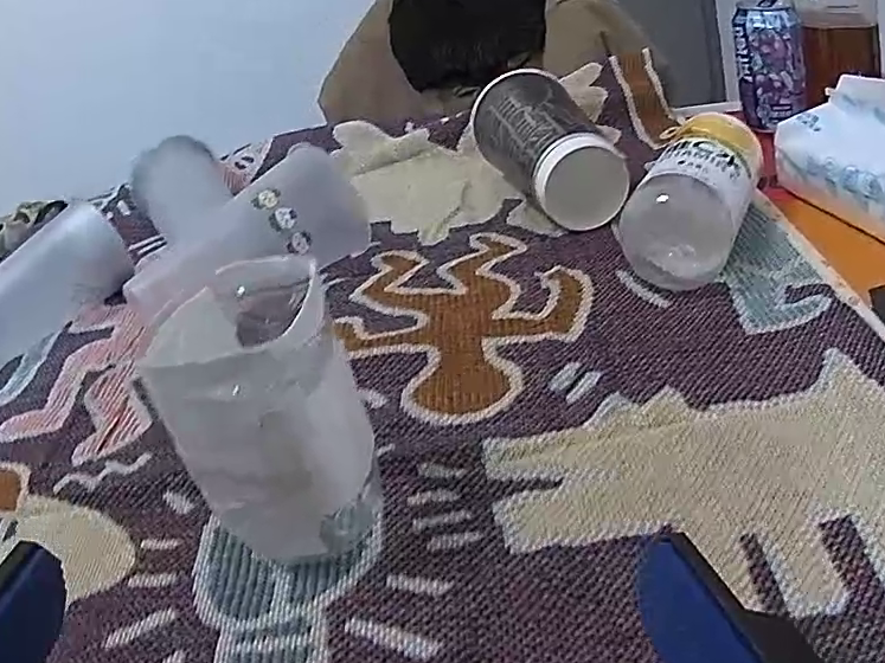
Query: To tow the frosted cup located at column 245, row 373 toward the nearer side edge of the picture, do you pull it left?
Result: Yes.
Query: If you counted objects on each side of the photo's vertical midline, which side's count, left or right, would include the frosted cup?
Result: Left.
